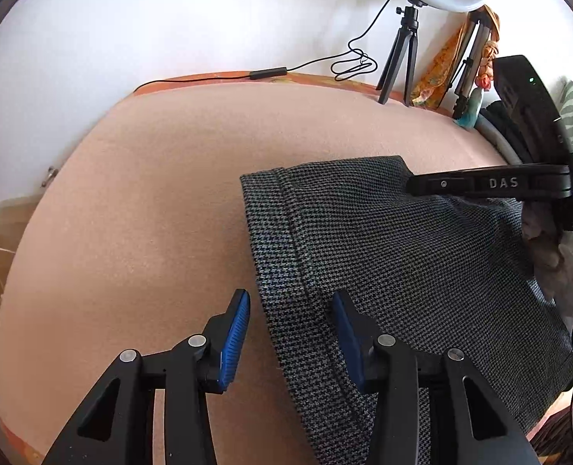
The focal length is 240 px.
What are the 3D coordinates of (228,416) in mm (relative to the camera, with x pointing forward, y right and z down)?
(89, -29, 90)

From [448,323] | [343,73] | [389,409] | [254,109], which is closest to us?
[389,409]

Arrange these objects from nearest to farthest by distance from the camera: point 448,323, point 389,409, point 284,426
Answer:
point 389,409
point 284,426
point 448,323

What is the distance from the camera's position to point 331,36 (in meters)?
0.33

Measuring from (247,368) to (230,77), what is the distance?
42.8cm

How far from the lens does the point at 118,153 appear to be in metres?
0.20

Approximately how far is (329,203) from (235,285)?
76 mm

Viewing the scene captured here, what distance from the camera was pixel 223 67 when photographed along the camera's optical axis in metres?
0.37

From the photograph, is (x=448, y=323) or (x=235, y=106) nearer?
(x=448, y=323)

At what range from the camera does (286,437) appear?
85 millimetres

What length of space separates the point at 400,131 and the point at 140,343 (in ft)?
1.18

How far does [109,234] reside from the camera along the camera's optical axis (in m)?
0.14

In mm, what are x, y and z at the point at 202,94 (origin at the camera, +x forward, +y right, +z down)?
(294, -125, -203)

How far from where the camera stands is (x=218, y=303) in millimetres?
125

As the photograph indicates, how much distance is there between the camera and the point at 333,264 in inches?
5.16

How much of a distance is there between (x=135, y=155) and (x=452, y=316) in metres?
0.30

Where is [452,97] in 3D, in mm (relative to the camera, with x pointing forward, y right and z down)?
(384, 380, -312)

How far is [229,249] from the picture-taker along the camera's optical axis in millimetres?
147

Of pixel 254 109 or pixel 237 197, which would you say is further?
pixel 254 109

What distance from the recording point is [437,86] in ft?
1.17

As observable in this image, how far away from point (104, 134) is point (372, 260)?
0.34 m

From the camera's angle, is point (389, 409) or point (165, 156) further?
point (165, 156)

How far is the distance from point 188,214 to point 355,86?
1.272ft
